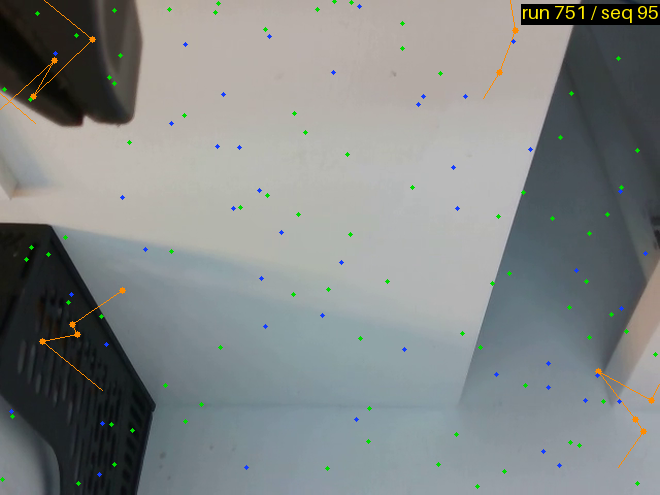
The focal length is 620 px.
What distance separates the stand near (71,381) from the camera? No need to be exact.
42 cm
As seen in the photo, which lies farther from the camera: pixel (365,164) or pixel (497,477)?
pixel (497,477)
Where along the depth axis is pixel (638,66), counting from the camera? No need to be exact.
69 cm
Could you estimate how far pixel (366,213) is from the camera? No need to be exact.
37 cm
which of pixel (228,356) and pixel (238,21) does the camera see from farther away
pixel (228,356)
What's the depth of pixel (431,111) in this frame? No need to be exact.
31 cm
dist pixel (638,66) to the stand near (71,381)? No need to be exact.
64 cm
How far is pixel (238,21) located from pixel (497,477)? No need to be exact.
45 cm
